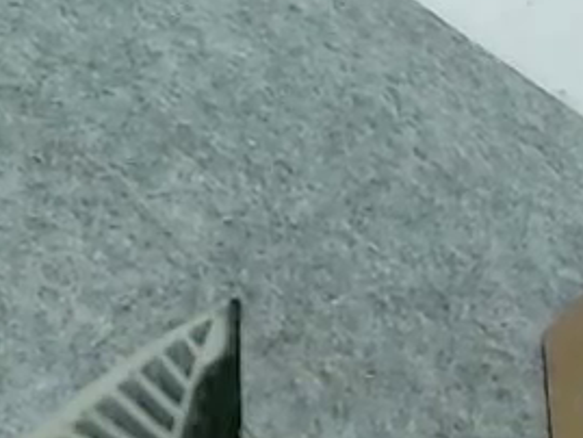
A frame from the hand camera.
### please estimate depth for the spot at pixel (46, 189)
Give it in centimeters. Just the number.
27.9

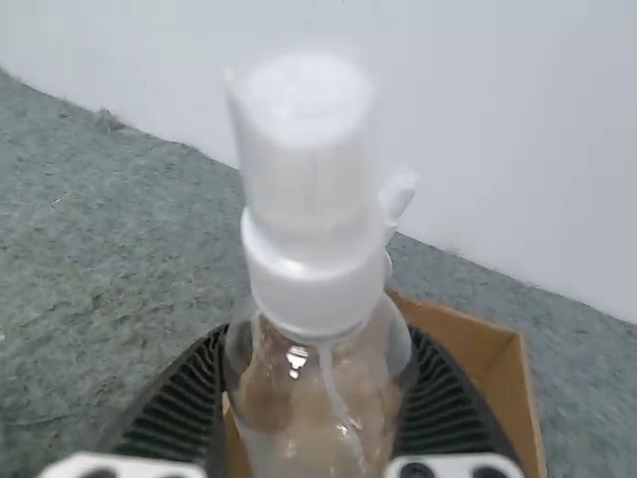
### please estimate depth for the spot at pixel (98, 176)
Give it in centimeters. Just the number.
40.7

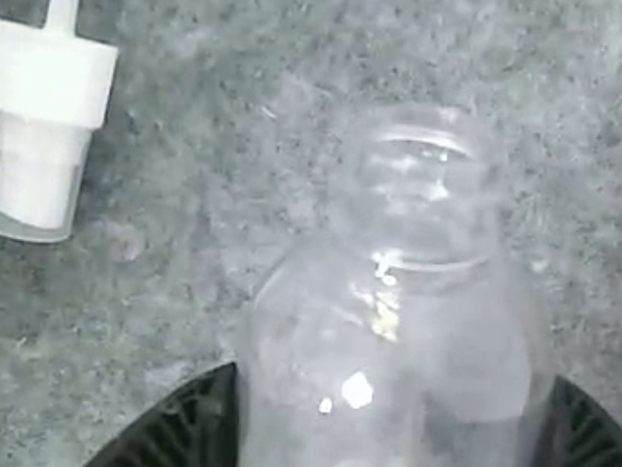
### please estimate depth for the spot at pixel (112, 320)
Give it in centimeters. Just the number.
18.7

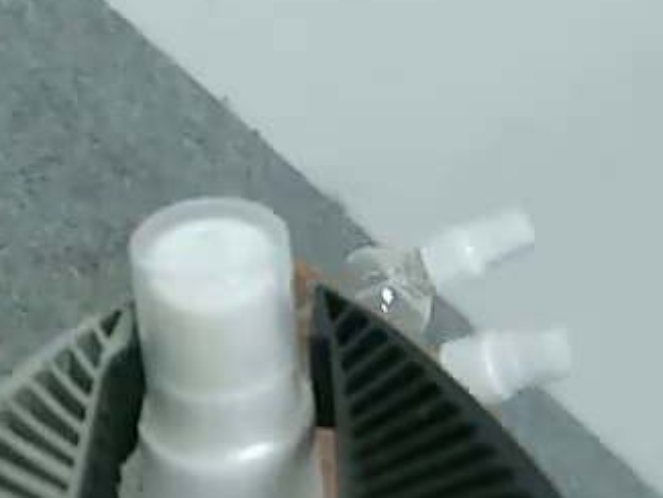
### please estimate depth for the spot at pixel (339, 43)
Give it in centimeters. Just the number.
54.4

